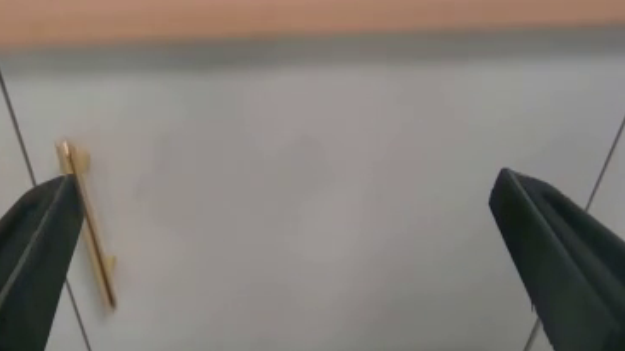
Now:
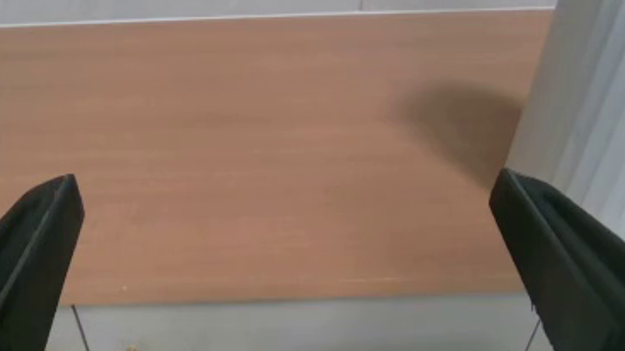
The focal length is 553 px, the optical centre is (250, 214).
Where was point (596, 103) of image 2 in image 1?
out of view
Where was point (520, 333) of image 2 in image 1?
[604, 78]
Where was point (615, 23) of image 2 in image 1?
out of view
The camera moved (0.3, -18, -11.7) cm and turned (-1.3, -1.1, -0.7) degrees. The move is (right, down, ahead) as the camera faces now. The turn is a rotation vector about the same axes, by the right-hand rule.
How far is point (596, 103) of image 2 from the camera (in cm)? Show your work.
Same point in image 1: out of view, so can't triangulate
Depth ~ 35.3 cm
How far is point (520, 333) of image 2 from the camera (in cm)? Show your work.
Same point in image 1: (604, 78)
Lens distortion: small
Corrected for the turn = (604, 78) rotated by (1.3, 1.1, 0.7) degrees = (623, 67)
Disparity in y = 67 - 333 = -266 px
Pixels from centre = 67 - 214 = -147 px
Depth = (focal length * move down - pixels from centre * move ahead) / disparity = (553 * (-18) - (-147) * (-11.7)) / (-266) = (-9954 - 1719.9) / (-266) = -11673.9 / (-266) = 43.9 cm
